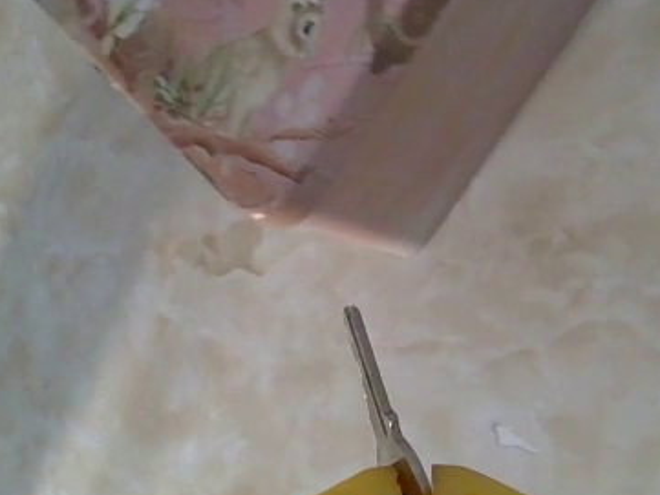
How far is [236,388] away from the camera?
328mm

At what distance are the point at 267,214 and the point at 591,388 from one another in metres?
0.118

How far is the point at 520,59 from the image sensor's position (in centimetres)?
24.0

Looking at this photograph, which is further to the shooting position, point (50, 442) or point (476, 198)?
point (50, 442)

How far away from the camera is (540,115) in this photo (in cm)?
25.7

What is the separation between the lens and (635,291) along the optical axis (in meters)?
0.225

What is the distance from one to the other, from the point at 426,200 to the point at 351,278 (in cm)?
5.6

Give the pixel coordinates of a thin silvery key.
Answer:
[373,386]

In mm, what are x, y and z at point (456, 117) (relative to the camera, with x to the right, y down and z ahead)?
(42, -43, 237)

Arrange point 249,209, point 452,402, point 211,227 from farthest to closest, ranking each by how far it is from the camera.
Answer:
point 211,227
point 452,402
point 249,209

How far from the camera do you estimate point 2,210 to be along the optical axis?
0.485 meters

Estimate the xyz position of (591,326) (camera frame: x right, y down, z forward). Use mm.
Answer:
(87, 26, 232)

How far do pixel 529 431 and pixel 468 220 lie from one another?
80 mm

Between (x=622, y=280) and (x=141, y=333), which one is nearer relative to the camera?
(x=622, y=280)

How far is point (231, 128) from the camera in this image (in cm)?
23.0

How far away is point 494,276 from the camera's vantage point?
0.845 feet

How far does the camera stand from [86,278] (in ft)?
1.361

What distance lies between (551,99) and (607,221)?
5.2cm
